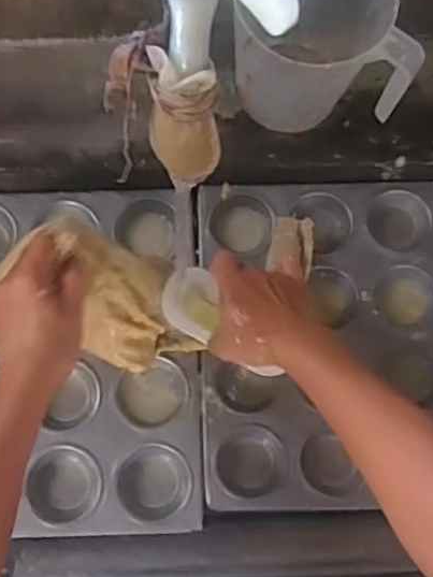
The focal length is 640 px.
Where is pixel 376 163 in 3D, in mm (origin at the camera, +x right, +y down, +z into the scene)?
(154, -120, 643)

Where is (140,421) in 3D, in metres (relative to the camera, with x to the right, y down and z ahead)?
(-0.073, 0.128, 0.609)

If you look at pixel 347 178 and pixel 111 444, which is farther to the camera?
pixel 347 178

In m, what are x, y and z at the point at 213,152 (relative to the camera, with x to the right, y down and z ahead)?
(-0.002, -0.066, 0.320)

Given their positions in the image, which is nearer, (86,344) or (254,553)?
(86,344)

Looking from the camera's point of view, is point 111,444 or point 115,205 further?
point 115,205

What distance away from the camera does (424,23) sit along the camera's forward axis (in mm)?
648

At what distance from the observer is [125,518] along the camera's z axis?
1.912 feet

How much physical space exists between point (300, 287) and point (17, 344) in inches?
9.28

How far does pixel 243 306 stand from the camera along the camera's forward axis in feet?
1.705

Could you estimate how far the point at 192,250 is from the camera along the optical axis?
2.115ft

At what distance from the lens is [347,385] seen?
0.442 meters

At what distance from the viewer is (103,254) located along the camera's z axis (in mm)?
533

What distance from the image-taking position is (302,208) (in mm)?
666

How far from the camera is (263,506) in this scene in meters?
0.603

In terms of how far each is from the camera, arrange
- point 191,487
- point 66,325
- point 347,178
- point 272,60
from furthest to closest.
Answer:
point 347,178 > point 191,487 > point 272,60 > point 66,325

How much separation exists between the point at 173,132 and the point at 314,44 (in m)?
0.379

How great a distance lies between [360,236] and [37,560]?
453 millimetres

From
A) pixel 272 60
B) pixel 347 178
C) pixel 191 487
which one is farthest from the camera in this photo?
pixel 347 178

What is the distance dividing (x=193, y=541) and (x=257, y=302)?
277 millimetres

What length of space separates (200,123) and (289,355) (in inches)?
9.14

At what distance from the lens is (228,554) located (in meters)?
0.633

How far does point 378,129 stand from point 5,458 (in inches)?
18.15
